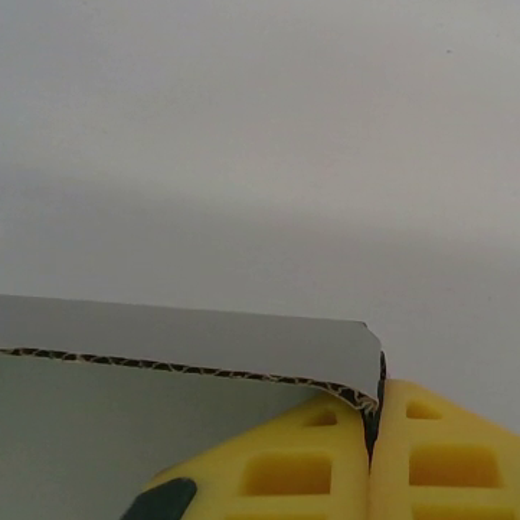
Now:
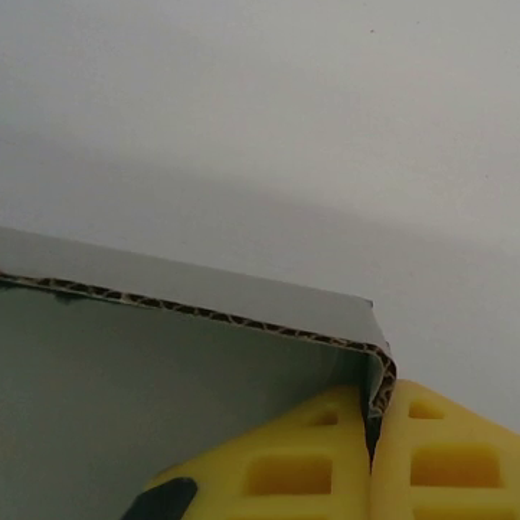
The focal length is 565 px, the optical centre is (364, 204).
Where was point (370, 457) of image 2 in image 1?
on the gripper
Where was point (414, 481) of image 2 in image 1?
on the gripper
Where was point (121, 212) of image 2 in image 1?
[209, 251]
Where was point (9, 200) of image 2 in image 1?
[119, 246]
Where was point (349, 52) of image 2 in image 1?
[421, 78]
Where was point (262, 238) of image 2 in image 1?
[335, 270]
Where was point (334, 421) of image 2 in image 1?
on the gripper
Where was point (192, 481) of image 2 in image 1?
on the gripper
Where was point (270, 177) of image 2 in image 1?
[342, 210]
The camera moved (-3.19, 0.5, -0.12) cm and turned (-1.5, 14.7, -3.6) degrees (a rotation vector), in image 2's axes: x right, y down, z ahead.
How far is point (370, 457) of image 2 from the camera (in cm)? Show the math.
In image 1: it moves with the camera, so can't triangulate
Depth by eye ~ 6.9 cm
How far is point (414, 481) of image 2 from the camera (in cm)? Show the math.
In image 1: it moves with the camera, so can't triangulate
Depth by eye ~ 7.0 cm
